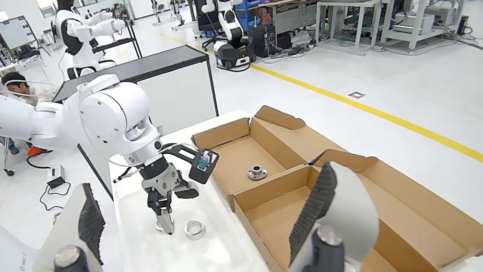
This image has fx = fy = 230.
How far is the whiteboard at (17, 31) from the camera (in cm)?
406.9
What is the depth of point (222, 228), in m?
0.553
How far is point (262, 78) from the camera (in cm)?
323.6
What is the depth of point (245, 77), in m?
3.394
